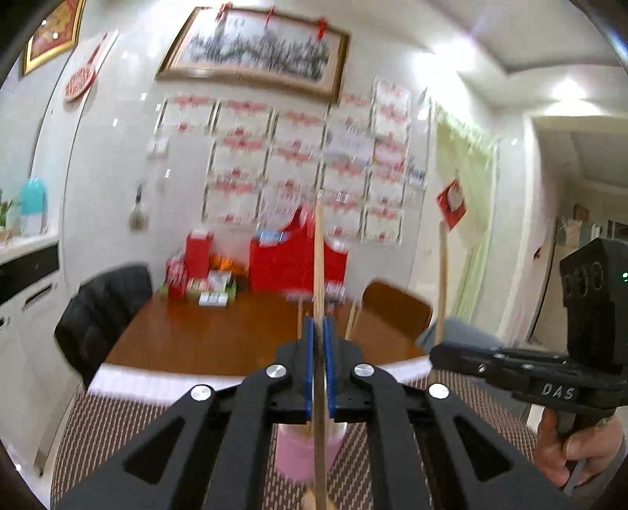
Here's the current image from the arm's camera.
Operator: Do you see a pink cup anywhere?
Robot: yes
Operator: Find a wooden chopstick. Give the pixel, then the depth in centimetres.
Robot: (x=319, y=255), 14.7 cm
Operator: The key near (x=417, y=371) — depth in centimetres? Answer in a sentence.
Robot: I'd need a view that shows the key, and this one doesn't.
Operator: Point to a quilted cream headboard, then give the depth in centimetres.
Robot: I don't see the quilted cream headboard anywhere in the frame.
